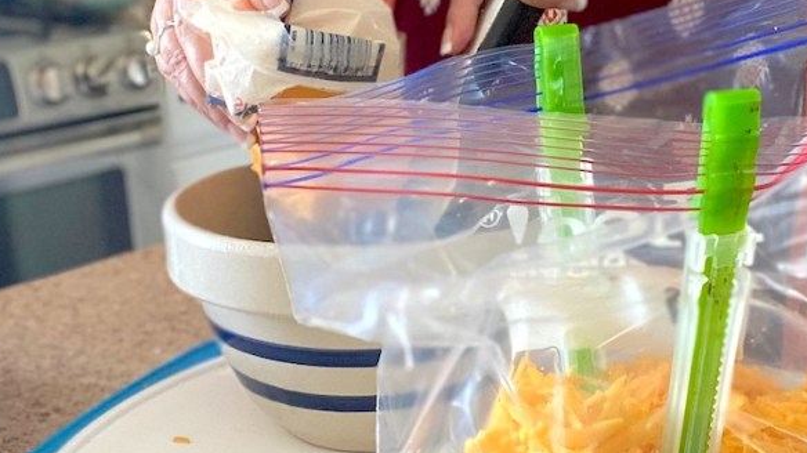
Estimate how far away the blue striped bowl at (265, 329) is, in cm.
58.3
